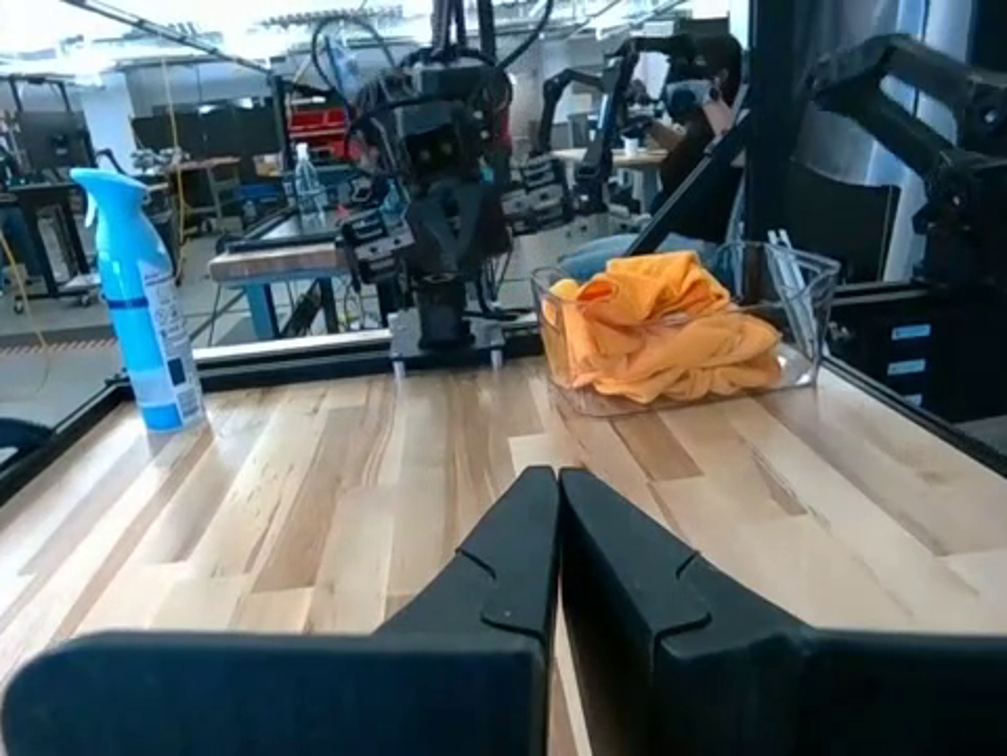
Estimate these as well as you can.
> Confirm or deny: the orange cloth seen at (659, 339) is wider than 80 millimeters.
yes
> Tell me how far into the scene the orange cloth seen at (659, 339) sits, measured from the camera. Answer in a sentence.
From the lens, the orange cloth seen at (659, 339) is about 585 millimeters away.
